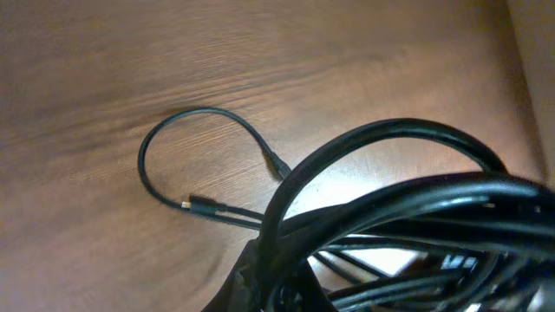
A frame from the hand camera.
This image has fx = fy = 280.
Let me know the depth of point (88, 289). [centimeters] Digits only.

24.5

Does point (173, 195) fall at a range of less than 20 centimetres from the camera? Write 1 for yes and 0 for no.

0

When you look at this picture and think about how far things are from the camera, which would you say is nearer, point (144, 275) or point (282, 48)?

point (144, 275)

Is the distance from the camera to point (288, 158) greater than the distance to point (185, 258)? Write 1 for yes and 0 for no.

1

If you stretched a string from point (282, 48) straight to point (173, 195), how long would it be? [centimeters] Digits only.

21.4

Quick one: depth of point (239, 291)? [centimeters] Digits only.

6.2

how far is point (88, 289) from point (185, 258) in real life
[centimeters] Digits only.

8.4

